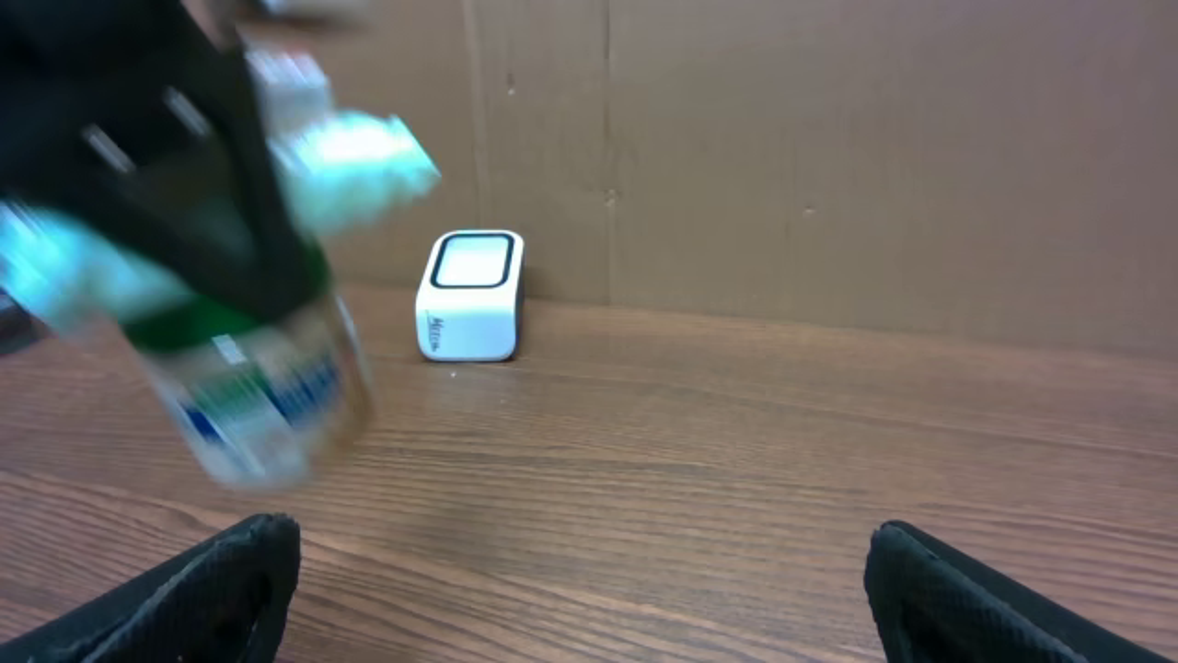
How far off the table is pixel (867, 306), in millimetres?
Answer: 24 mm.
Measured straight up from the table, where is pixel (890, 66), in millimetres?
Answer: 240 mm.
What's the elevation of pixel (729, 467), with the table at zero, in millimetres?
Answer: 0 mm.
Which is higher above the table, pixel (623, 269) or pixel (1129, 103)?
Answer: Pixel (1129, 103).
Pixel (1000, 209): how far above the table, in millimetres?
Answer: 124 mm.
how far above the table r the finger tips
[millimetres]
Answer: 187 mm.
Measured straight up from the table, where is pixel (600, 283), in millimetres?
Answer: 24 mm.
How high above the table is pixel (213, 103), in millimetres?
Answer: 248 mm.
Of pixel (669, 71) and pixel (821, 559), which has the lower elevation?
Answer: Pixel (821, 559).
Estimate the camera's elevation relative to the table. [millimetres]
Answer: 259 mm.
